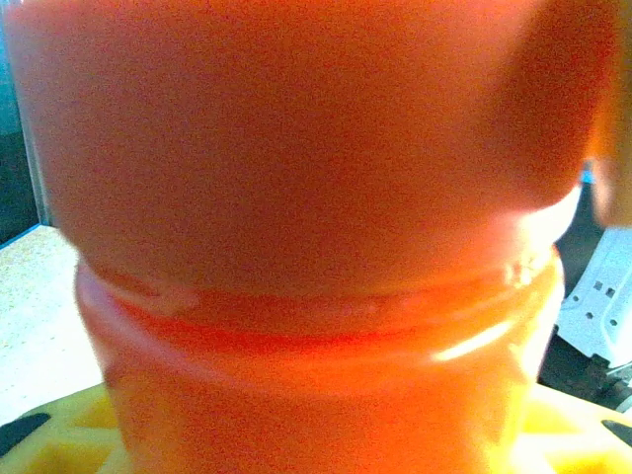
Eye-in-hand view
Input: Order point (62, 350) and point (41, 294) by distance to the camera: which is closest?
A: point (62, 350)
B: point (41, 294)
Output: A
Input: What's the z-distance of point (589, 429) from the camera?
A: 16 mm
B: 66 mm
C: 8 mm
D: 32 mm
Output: B
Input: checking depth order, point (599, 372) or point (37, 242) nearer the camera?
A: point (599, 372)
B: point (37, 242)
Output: A
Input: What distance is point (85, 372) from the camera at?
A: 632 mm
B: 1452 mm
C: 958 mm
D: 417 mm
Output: D
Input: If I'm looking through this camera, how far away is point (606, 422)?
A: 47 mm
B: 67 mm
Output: B
